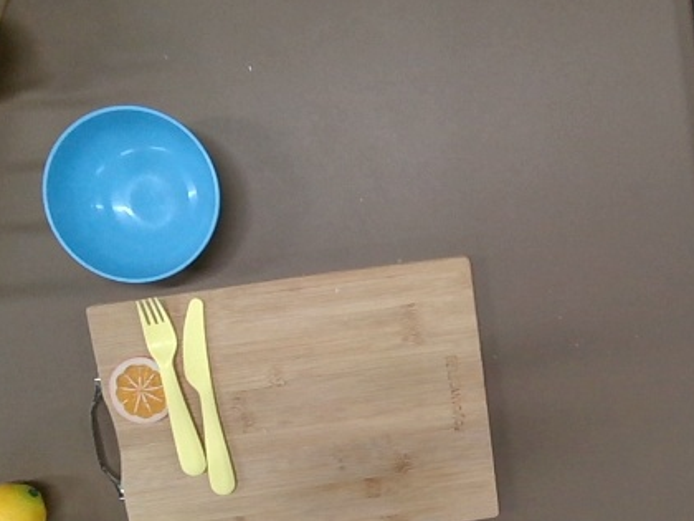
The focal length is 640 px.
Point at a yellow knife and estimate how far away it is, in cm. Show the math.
Location: (197, 361)
Edge pixels: (188, 309), (222, 493)
Apparent span = √((222 - 188)² + (493 - 309)²) = 187 px
True span ≈ 16.4 cm
Depth = focal length × true span / apparent span = 640 × 16.4 / 187 = 56.1 cm
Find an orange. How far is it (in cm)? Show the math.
Location: (134, 386)
Edge pixels: (129, 360), (143, 423)
Apparent span = √((143 - 129)² + (423 - 360)²) = 65 px
True span ≈ 5.6 cm
Depth = focal length × true span / apparent span = 640 × 5.6 / 65 = 55.1 cm
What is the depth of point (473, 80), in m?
0.544
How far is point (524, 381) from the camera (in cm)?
57.9
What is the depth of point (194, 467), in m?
0.558
